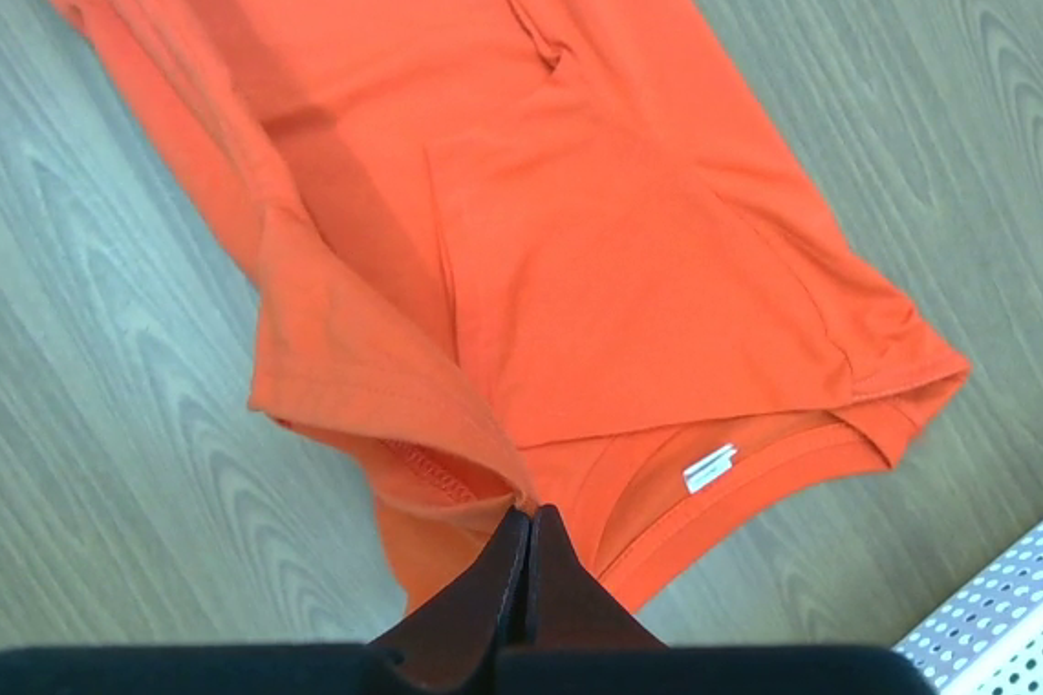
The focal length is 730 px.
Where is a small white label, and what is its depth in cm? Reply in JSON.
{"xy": [705, 470], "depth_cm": 36.0}
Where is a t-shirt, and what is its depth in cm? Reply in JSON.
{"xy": [549, 267], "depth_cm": 34.9}
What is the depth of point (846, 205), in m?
0.371
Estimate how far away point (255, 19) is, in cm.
33.2
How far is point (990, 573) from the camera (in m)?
0.365
